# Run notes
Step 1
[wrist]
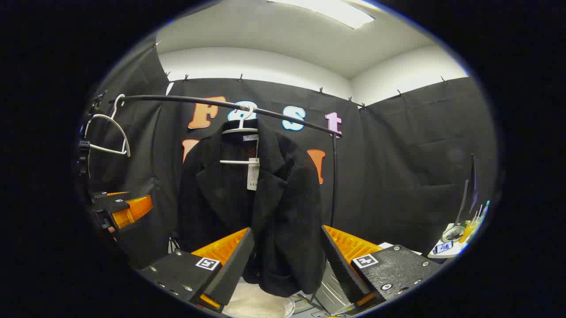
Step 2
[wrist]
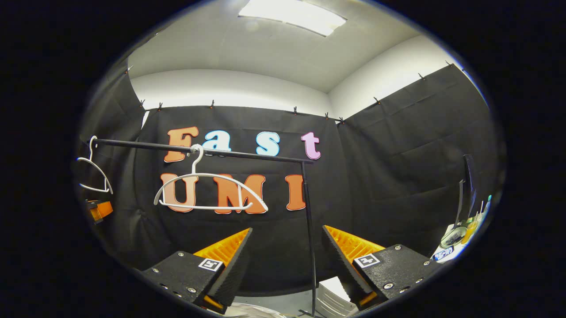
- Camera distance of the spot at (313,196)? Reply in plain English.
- The camera is 116.1 centimeters from the spot at (313,196).
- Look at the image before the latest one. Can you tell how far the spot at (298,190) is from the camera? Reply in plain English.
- The spot at (298,190) sits about 31.3 centimeters away.
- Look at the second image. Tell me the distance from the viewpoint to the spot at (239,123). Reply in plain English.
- The spot at (239,123) sits about 115.7 centimeters away.
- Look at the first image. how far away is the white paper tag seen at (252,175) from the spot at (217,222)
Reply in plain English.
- Best guess: 19.2 centimeters.
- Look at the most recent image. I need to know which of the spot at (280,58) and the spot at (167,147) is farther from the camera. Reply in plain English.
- The farther one is the spot at (280,58).
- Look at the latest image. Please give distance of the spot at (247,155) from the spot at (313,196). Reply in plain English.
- approx 86.7 centimeters
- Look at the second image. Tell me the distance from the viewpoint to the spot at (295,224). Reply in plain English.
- I'd estimate 103.9 centimeters.
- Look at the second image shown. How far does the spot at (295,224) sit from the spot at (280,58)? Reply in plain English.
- Close to 258.3 centimeters.
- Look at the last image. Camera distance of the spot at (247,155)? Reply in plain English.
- The spot at (247,155) sits about 46.5 centimeters away.
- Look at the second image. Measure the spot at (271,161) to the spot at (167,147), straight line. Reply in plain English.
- Roughly 89.0 centimeters.
